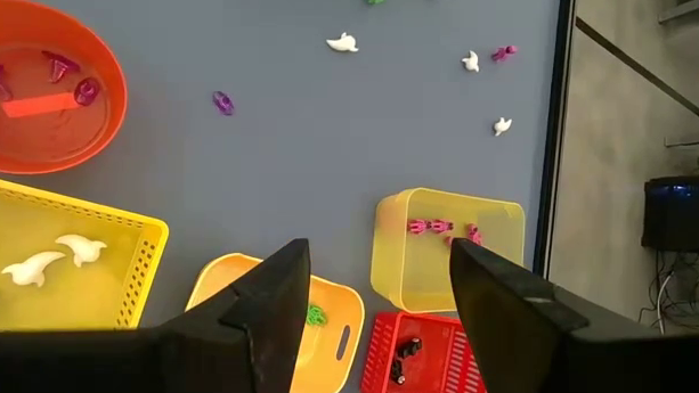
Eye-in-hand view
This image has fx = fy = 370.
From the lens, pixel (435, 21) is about 48.8 centimetres away.
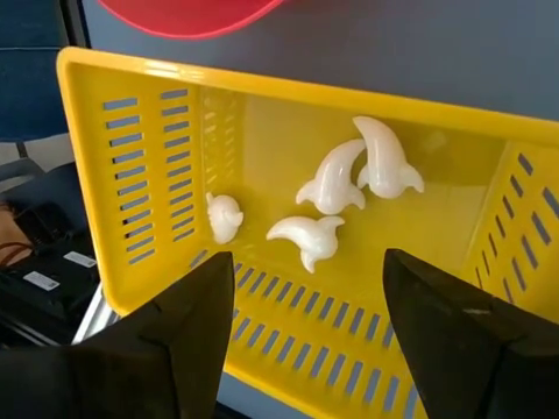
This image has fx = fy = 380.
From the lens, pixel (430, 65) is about 12.2 centimetres away.
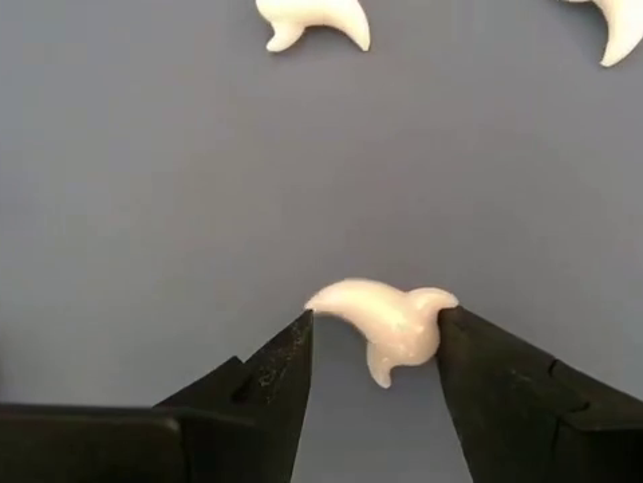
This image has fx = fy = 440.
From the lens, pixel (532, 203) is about 11.1 centimetres away.
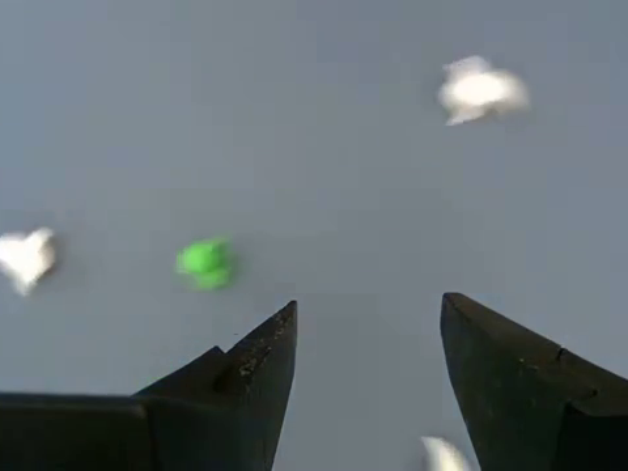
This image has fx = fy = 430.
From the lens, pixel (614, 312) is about 18.4 centimetres away.
